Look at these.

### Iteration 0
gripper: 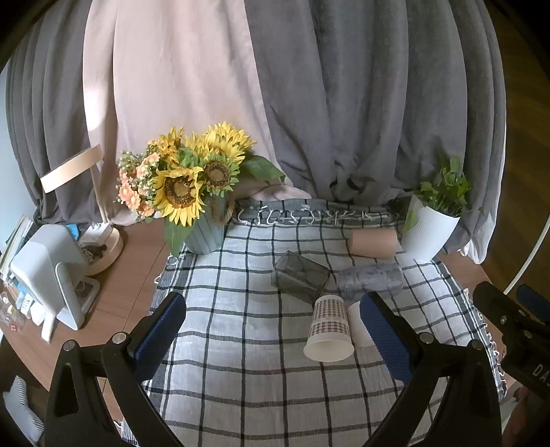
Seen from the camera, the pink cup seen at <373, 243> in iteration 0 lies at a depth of 0.429 m.

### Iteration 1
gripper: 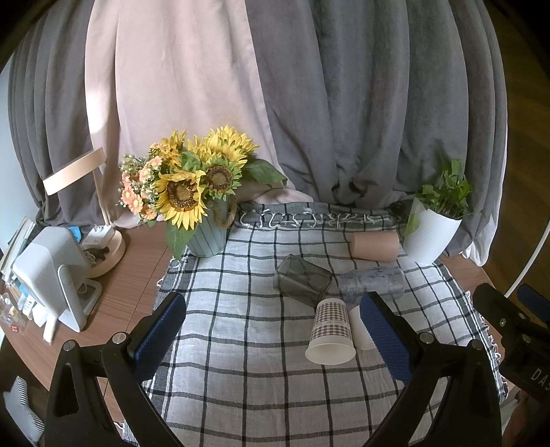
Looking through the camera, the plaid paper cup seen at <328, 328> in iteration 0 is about 0.261 m away.
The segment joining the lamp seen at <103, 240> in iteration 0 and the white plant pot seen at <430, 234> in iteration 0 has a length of 0.818 m.
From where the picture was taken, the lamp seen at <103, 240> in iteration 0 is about 0.434 m away.
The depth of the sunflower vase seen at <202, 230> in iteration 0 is 0.414 m.
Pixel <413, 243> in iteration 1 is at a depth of 0.438 m.
